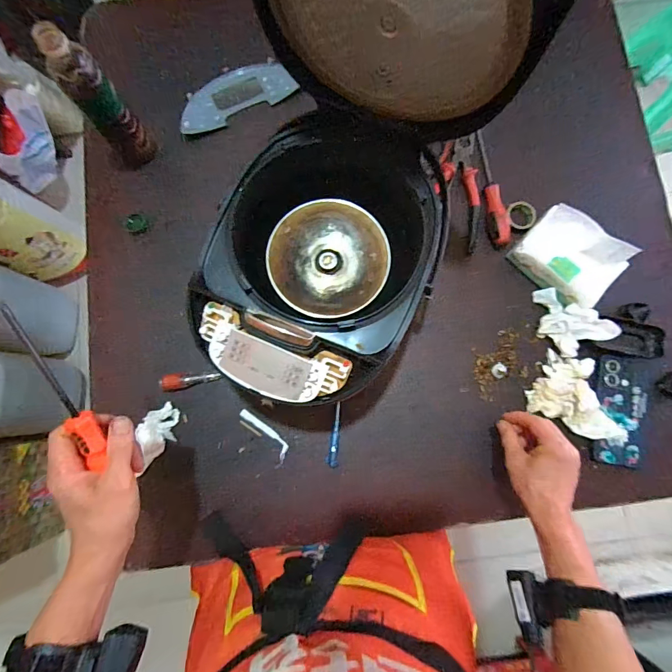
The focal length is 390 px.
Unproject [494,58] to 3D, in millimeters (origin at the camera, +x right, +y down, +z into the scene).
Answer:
(138, -241, 339)

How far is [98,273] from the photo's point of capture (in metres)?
0.62

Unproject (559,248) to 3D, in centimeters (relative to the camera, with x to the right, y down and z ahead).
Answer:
(33.4, -13.1, 58.4)

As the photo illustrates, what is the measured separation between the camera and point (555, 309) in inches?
23.72

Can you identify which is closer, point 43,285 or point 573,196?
point 573,196

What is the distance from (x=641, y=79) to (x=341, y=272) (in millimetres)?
1575

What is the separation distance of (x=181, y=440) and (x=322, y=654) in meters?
0.36

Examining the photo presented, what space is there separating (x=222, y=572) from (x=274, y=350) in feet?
1.08

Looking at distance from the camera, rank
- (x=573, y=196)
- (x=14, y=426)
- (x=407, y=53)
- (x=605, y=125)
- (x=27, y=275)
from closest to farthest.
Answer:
(x=407, y=53) → (x=605, y=125) → (x=573, y=196) → (x=14, y=426) → (x=27, y=275)

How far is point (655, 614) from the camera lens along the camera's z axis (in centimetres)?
103.6

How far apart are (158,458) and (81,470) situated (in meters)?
0.21

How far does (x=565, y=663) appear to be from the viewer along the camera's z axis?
1.240 ft

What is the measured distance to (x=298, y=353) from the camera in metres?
0.42

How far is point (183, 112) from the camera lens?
64.8cm

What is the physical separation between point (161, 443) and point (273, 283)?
0.947 feet

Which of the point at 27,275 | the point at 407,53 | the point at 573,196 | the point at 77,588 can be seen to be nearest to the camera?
the point at 77,588

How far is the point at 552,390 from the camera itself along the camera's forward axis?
56.5cm

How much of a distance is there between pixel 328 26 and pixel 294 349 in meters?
0.32

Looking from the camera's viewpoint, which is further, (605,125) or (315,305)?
(605,125)

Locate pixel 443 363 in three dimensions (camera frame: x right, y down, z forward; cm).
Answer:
(16.8, 4.3, 61.1)

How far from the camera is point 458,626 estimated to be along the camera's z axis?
436 mm

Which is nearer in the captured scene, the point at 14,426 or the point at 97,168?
the point at 97,168

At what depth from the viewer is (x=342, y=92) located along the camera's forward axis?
447 millimetres
